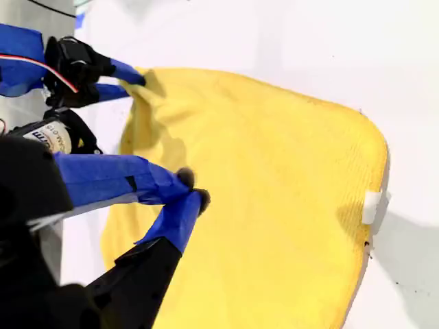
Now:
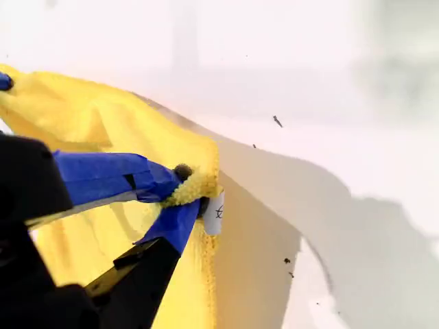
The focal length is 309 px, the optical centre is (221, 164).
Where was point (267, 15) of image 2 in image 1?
[355, 16]
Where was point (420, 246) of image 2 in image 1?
out of view
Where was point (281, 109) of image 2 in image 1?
[368, 104]
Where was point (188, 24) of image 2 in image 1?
[271, 26]
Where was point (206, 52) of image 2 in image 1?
[289, 51]
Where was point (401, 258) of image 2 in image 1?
out of view
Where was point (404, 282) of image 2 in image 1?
out of view
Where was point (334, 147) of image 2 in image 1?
[424, 141]
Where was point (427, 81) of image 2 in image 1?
out of view
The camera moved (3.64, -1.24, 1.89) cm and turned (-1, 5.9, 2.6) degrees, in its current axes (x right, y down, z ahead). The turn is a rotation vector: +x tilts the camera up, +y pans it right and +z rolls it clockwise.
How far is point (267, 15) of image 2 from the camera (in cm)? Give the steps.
In image 1: (355, 16)
Lens distortion: small
With the camera's turn undone = (355, 16) rotated by (1, -5.9, -2.6) degrees = (313, 10)
Disparity in x = 313 - 267 = 46 px
Pixels from centre = 313 - 221 = 92 px
Depth = (focal length * move right - pixels from centre * move ahead) / disparity = (309 * 3.64 - 92 * 1.89) / 46 = (1124.76 - 173.88) / 46 = 950.88 / 46 = 20.7 cm
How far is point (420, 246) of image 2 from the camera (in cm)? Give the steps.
In image 1: out of view, so can't triangulate
Depth by eye ~ 15.5 cm
